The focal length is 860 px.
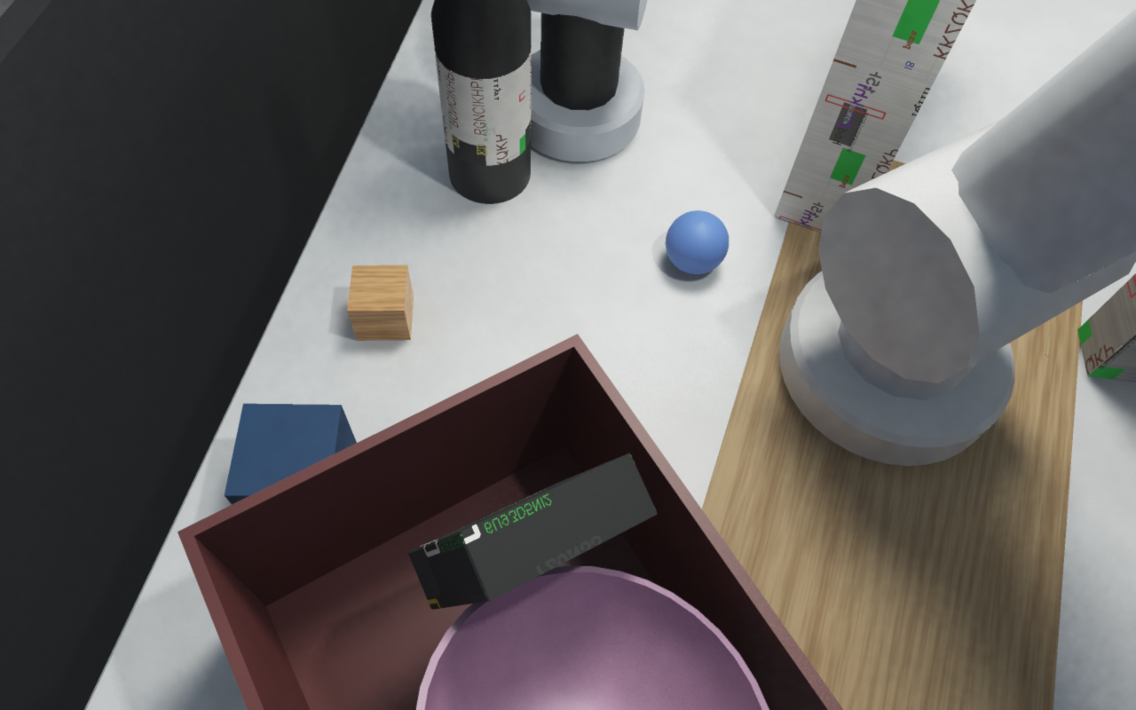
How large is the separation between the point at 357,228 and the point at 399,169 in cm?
6.0

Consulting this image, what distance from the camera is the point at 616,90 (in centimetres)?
63.5

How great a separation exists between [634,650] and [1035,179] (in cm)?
26.1

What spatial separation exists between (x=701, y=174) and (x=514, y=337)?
19.9 centimetres

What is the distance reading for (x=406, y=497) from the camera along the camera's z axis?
1.493 feet

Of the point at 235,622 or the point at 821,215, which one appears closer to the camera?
the point at 235,622

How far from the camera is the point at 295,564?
44.5 centimetres

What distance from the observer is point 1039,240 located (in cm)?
36.5

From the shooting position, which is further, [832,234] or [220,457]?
[220,457]

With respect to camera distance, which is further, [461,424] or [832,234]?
[832,234]

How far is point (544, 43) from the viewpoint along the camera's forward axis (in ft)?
1.94

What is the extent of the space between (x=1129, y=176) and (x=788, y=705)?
25.3cm

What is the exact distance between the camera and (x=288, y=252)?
2.923 feet

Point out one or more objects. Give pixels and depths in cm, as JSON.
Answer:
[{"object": "block", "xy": [381, 303], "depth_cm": 53.3}]

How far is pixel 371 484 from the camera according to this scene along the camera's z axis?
1.377ft

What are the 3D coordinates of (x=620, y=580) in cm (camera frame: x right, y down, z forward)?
(2.3, 9.8, 37.3)

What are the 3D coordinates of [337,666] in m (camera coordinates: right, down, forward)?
(-0.121, 0.163, 0.453)

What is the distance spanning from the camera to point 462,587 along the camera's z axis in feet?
1.10
